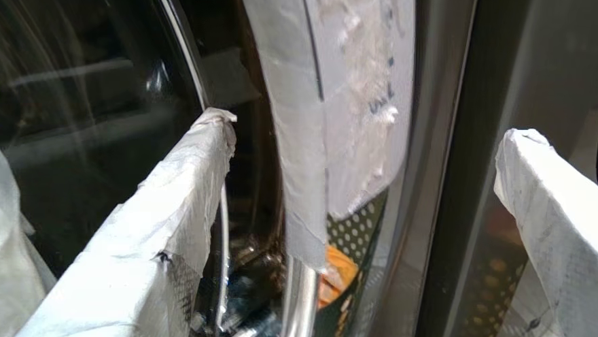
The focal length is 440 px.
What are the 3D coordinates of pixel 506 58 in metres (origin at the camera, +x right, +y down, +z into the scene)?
(0.106, -0.056, 0.218)

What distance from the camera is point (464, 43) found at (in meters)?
0.215

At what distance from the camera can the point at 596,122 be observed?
0.899ft

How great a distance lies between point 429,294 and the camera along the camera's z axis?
336 millimetres

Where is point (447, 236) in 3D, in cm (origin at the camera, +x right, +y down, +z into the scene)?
(10.0, 4.6, 29.5)

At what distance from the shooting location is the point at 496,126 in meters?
0.242

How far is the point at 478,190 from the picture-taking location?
27.0 cm

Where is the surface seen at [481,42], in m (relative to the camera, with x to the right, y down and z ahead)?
(0.090, -0.062, 0.211)

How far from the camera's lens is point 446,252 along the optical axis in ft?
1.000

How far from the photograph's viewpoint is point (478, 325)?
38.0 cm

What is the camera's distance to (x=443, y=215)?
0.283 meters

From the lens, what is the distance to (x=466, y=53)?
219mm
